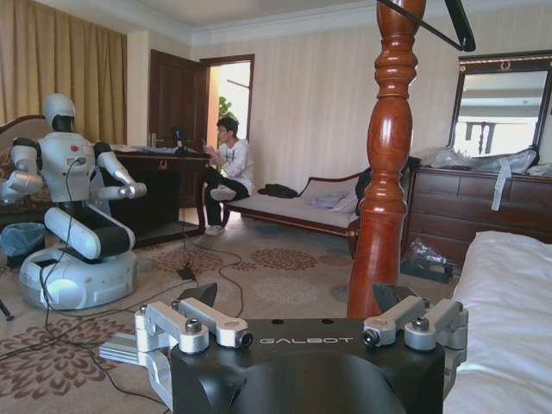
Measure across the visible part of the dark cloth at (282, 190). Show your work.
Real size ≈ 42.3 cm
Opposite edges: (263, 188), (297, 193)
Size in pixels = √((297 - 263)² + (193 - 188)²) = 34 px
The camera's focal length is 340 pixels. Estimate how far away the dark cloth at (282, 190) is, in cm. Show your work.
Depth = focal length × real size / size in pixels = 340 × 42.3 / 34 = 423.0 cm
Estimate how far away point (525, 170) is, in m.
2.649
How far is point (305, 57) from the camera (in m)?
3.963
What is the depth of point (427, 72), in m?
3.296
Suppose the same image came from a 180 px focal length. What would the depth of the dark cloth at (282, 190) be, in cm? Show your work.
Depth = focal length × real size / size in pixels = 180 × 42.3 / 34 = 223.9 cm
